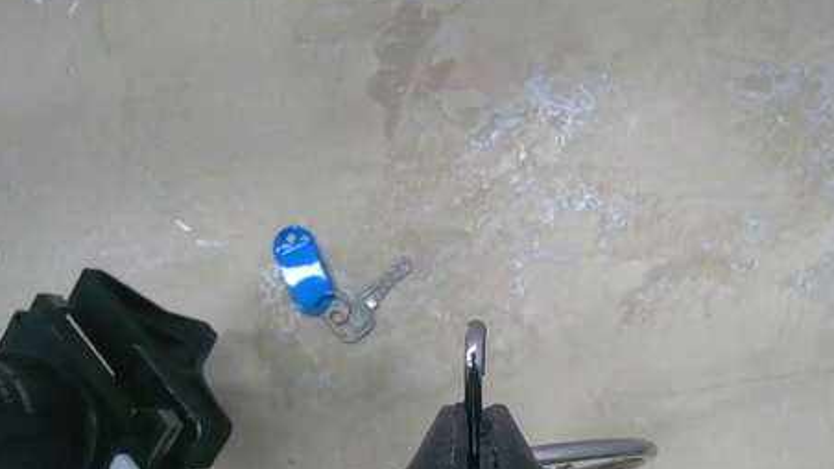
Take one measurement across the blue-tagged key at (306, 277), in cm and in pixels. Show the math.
Actual span ≈ 4.9 cm
Opposite edges: (285, 227), (322, 312)
Span in the image = √((322 − 285)² + (312 − 227)²) = 93 px
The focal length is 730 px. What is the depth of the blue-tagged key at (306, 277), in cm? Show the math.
Distance from the camera = focal length × actual span ÷ span in the image = 730 × 4.9 ÷ 93 = 38.5 cm
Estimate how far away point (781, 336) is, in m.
0.362
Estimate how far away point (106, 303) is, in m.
0.283
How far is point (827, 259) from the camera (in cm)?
36.3
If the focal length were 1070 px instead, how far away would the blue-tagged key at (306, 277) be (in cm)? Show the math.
Distance from the camera = focal length × actual span ÷ span in the image = 1070 × 4.9 ÷ 93 = 56.4 cm
